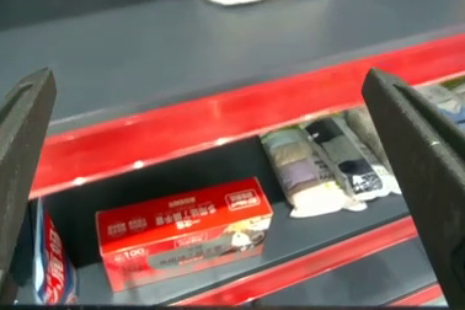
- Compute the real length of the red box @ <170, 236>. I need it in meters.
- I'd guess 0.234 meters.
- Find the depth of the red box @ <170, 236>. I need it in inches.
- Estimated at 21.1 inches.
